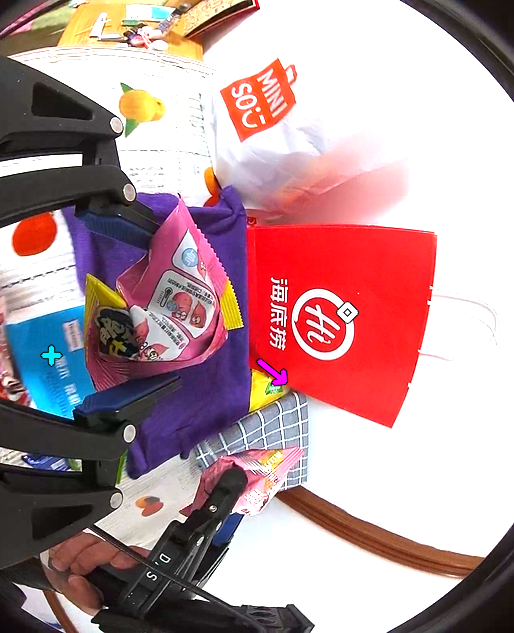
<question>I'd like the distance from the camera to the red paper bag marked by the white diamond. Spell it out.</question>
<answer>twenty-four centimetres</answer>
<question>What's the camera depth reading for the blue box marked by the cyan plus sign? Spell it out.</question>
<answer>sixteen centimetres</answer>
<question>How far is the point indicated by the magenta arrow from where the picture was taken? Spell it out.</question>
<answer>thirty-four centimetres</answer>
